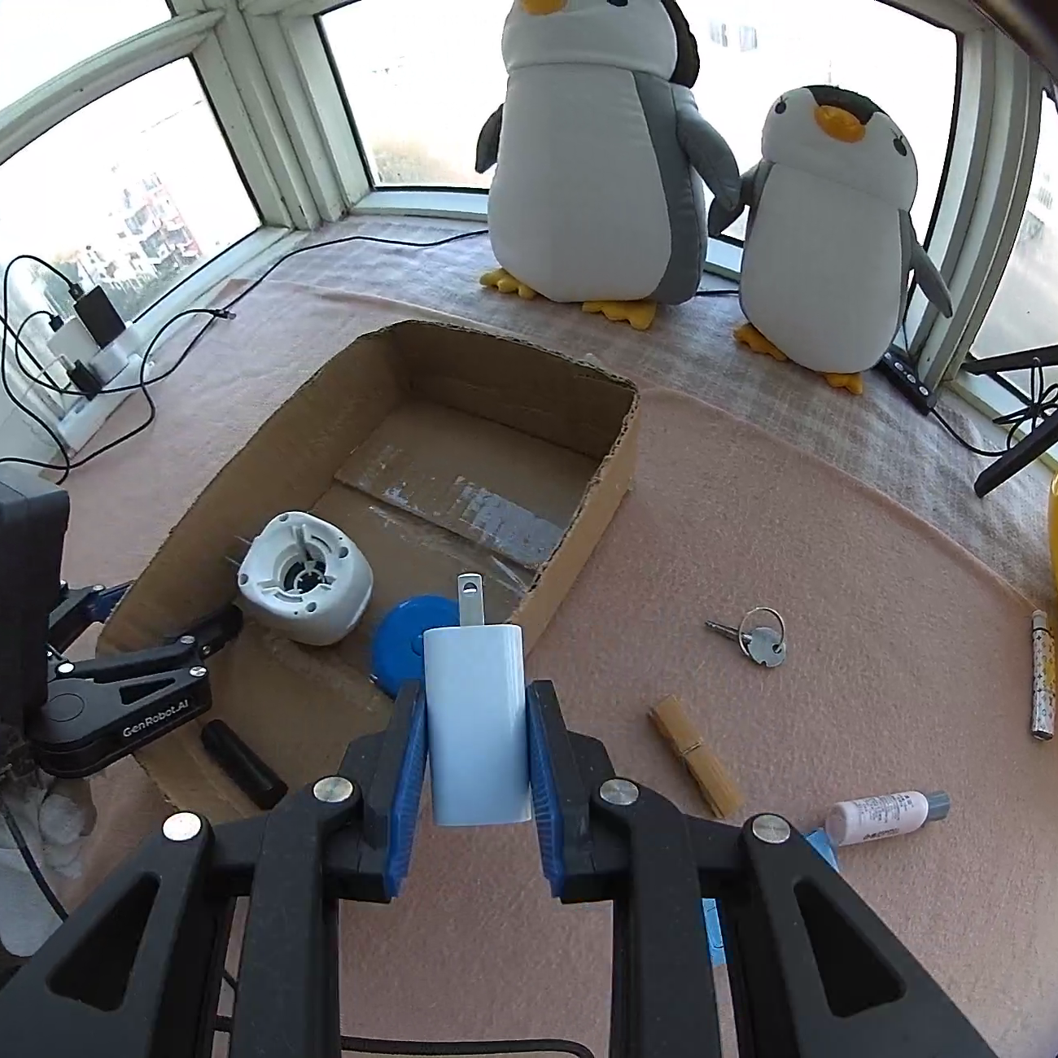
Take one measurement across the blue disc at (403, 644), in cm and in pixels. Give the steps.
Actual size ~ 4.8 cm
Endpoints: (377, 684), (436, 595)
Size in pixels = sqrt((436 - 377)**2 + (684 - 595)**2) = 107 px
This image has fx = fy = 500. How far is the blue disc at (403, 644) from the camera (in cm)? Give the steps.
Depth = focal length * actual size / size in pixels = 500 * 4.8 / 107 = 22.4 cm
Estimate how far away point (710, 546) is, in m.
0.238
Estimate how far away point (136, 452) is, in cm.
37.0
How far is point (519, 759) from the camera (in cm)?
10.5
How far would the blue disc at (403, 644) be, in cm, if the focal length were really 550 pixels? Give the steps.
Depth = focal length * actual size / size in pixels = 550 * 4.8 / 107 = 24.7 cm
